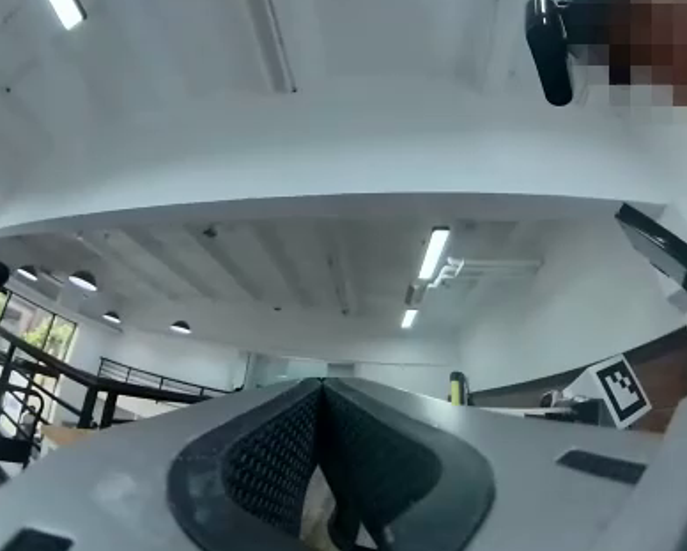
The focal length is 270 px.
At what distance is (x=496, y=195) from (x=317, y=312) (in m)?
6.579

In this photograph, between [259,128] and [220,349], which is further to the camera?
[220,349]

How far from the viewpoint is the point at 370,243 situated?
435.7 centimetres

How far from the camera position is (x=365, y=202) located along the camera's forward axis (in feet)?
4.812

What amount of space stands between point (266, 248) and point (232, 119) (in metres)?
2.884

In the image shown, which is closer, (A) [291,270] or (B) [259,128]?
(B) [259,128]

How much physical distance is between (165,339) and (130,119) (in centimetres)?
701.6

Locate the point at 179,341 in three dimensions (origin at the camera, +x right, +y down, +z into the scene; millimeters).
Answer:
(-4984, 2127, 7311)

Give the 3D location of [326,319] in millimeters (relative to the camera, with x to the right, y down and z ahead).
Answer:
(-459, 1245, 7457)

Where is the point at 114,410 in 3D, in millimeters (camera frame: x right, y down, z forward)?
(-1337, 852, 1198)

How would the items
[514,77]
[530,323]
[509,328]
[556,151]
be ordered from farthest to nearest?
[509,328]
[530,323]
[514,77]
[556,151]

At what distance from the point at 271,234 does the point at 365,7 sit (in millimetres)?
3674

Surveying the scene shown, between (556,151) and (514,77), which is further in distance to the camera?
(514,77)

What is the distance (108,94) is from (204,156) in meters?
2.075

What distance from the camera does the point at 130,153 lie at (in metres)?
2.005

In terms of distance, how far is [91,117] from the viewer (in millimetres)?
2252

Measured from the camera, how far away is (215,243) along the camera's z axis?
16.680 feet

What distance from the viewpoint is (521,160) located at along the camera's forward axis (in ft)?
4.644

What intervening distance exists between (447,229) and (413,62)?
1711 mm

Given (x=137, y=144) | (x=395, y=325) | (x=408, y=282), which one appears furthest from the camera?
(x=395, y=325)

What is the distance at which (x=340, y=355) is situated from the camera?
7.063 metres

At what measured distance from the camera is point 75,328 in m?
6.277

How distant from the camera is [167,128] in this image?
209.6 cm
